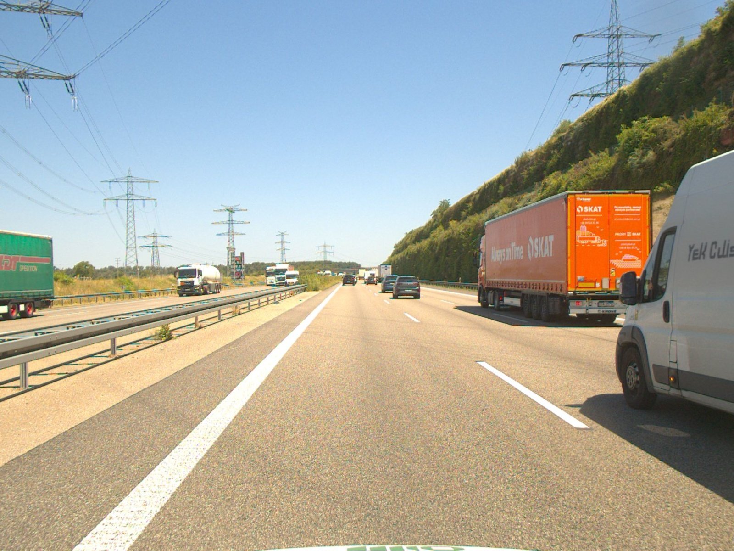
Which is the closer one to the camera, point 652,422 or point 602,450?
point 602,450

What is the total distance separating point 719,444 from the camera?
6.90 m

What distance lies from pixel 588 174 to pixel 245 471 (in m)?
53.8

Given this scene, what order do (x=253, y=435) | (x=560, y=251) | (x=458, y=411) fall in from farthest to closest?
(x=560, y=251), (x=458, y=411), (x=253, y=435)

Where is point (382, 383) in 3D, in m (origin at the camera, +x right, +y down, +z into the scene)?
(0.22, 1.48, 10.63)

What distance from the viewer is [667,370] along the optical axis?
795 centimetres

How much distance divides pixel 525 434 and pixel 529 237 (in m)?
21.1

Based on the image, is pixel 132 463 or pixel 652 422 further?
pixel 652 422

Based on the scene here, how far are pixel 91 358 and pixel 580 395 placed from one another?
30.5 ft

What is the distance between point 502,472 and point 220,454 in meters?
2.38

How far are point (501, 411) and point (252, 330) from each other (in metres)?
12.7

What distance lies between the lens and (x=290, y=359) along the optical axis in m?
13.5

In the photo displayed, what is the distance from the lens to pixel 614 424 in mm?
7719

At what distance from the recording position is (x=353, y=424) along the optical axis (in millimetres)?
7766

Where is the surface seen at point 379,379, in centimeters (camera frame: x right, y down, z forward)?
(18, 148, 1114)

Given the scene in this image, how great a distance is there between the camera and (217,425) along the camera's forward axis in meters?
7.59

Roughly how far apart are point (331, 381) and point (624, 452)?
4.98 m

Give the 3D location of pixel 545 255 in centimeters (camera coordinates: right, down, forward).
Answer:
(610, -67, 2534)

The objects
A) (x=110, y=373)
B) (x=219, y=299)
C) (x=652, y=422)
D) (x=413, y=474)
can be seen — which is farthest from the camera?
(x=219, y=299)

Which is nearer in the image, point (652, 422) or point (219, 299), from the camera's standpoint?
point (652, 422)

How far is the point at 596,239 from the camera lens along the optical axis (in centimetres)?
2156

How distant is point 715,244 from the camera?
23.2ft

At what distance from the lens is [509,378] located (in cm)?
1132
